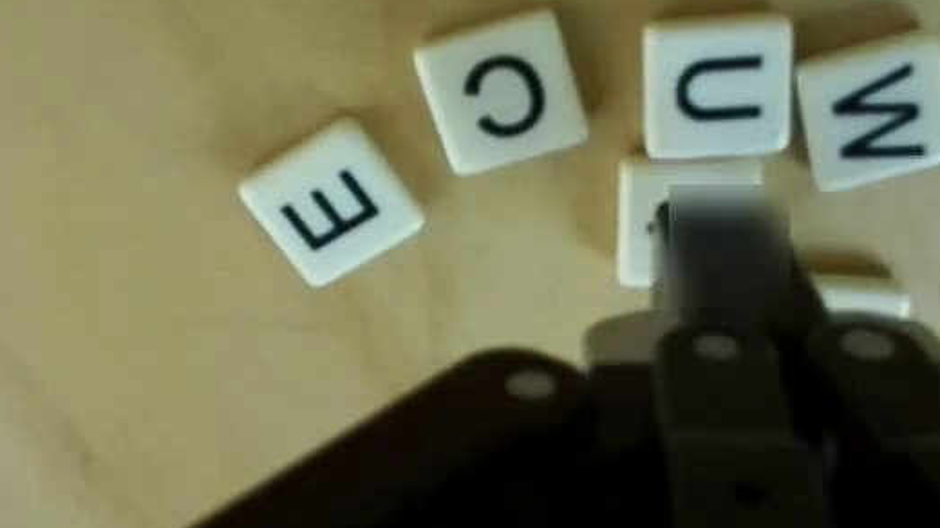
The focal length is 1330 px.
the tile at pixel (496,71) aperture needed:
0.7 inches
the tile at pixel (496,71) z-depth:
6.6 inches
